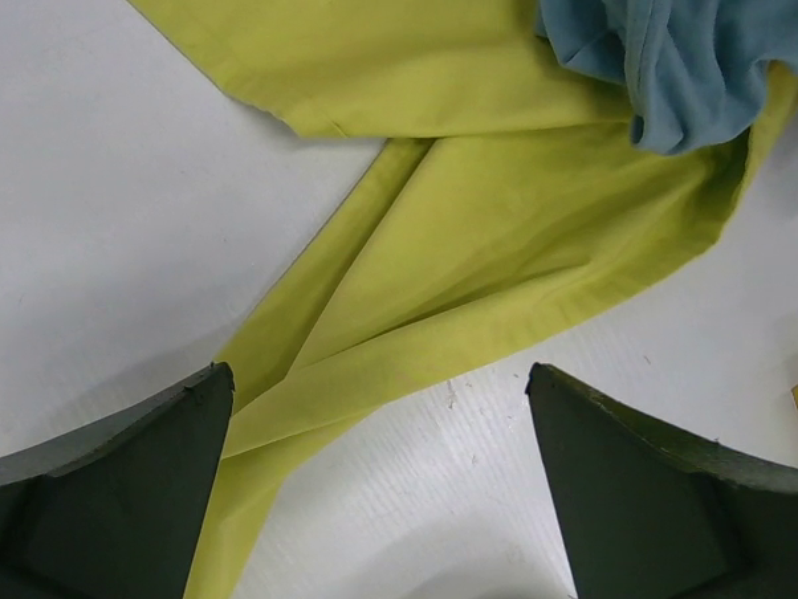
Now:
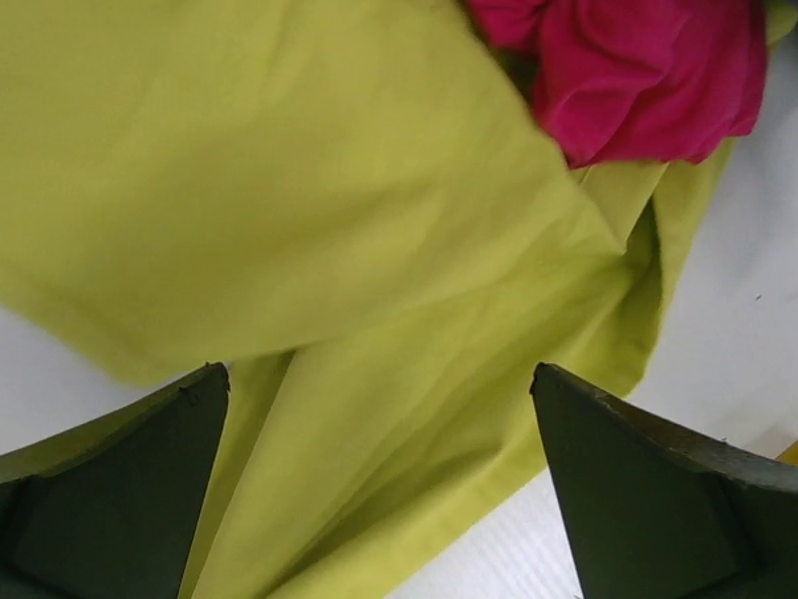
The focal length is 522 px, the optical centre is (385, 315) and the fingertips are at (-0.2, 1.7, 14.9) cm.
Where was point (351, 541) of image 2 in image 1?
[450, 311]
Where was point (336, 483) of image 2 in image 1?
[438, 271]
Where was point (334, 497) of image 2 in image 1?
[435, 282]
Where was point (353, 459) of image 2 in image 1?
[454, 256]
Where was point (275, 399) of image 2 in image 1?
[402, 189]
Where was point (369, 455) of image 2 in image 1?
[467, 256]
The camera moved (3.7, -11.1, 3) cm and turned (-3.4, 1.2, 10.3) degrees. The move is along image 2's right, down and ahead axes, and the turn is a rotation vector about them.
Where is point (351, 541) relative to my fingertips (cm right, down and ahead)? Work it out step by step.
In image 1: (450, 311)
Lens distortion: small
Corrected for the turn = (450, 311) rotated by (3.4, -1.2, -10.3) degrees = (435, 270)
Shift in y = 270 - 541 = -271 px
Pixels from centre = 270 - 315 = -45 px
Depth = (focal length × move down - pixels from centre × move ahead) / shift = (522 × (-11.1) - (-45) × 3) / (-271) = (-5794.2 - (-135)) / (-271) = -5659.2 / (-271) = 20.9 cm
Right of the camera = (x - centre x) × depth / focal length = (351 - 385) × 20.9 / 522 = -1.4 cm
Down from the camera = (y - centre y) × depth / focal length = (541 - 315) × 20.9 / 522 = 9.0 cm
From the fingertips = (right, down, depth) - fingertips = (-1.4, 9.0, 20.9) - (-0.2, 1.7, 14.9) = (-1.2, 7.3, 6.0) cm
Would closing now pinch that exact spot? no
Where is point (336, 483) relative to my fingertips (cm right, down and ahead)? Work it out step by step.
In image 1: (438, 271)
Lens distortion: small
Corrected for the turn = (438, 271) rotated by (3.4, -1.2, -10.3) degrees = (416, 232)
Shift in y = 232 - 483 = -251 px
Pixels from centre = 232 - 315 = -83 px
Depth = (focal length × move down - pixels from centre × move ahead) / shift = (522 × (-11.1) - (-83) × 3) / (-251) = (-5794.2 - (-249)) / (-251) = -5545.2 / (-251) = 22.1 cm
Right of the camera = (x - centre x) × depth / focal length = (336 - 385) × 22.1 / 522 = -2.1 cm
Down from the camera = (y - centre y) × depth / focal length = (483 - 315) × 22.1 / 522 = 7.1 cm
From the fingertips = (right, down, depth) - fingertips = (-2.1, 7.1, 22.1) - (-0.2, 1.7, 14.9) = (-1.9, 5.4, 7.2) cm
Would closing now pinch that exact spot? no
